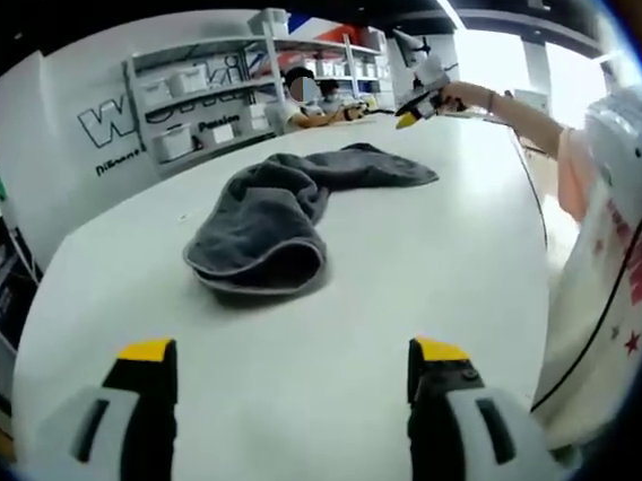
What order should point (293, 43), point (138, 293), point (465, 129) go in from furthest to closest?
point (293, 43) > point (465, 129) > point (138, 293)

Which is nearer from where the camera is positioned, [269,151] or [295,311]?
[295,311]

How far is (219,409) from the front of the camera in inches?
5.36

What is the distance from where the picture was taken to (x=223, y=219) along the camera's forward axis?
36.1 cm

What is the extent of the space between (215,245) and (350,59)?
12.918 feet

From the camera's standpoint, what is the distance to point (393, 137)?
880 millimetres

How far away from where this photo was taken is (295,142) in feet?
3.264

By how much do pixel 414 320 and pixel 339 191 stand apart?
308 mm

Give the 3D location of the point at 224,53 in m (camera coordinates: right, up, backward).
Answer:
(-1.129, 2.280, -2.047)

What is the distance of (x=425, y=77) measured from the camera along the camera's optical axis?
0.406m

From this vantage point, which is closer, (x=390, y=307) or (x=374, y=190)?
(x=390, y=307)

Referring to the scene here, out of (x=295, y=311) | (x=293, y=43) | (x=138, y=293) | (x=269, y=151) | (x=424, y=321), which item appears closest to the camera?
(x=424, y=321)

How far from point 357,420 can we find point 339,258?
184 millimetres

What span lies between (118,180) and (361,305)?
8.174 ft

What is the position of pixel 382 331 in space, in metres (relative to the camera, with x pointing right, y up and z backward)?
(0.053, -0.077, -0.188)

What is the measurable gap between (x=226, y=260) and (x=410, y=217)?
0.262 meters

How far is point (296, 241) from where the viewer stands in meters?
0.239

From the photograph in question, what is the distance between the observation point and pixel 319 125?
1453mm

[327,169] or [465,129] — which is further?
[465,129]

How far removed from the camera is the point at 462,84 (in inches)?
15.12

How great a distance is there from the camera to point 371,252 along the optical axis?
0.282 meters

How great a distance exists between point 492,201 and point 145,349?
48.8 cm

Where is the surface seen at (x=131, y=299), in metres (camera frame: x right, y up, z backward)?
(-0.260, -0.086, -0.246)
